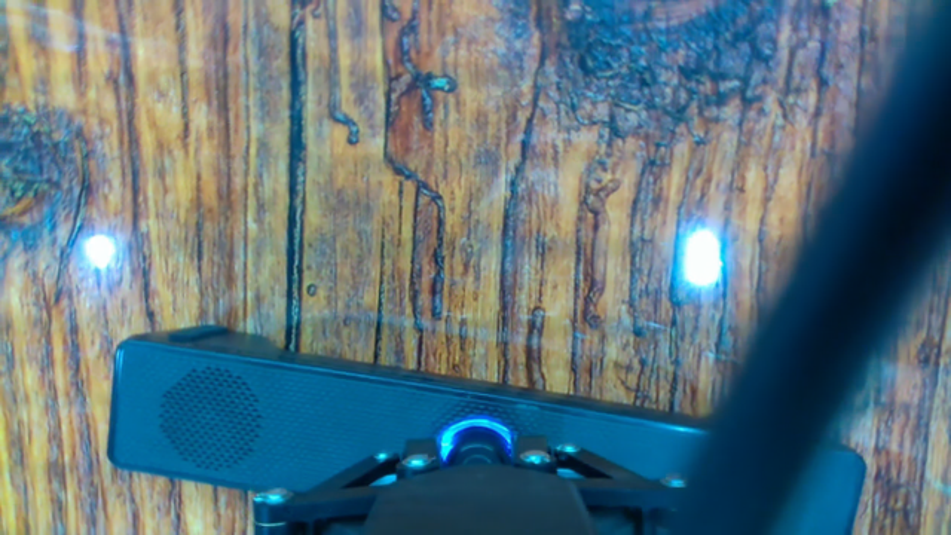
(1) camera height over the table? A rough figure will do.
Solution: 32 cm.
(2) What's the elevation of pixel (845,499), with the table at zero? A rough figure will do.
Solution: 7 cm.
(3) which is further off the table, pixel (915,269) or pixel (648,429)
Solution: Pixel (648,429).
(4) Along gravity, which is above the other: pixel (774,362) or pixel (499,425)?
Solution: Pixel (499,425).
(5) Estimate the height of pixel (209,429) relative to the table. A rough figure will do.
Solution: 6 cm.
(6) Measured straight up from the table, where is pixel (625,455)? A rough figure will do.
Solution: 6 cm.
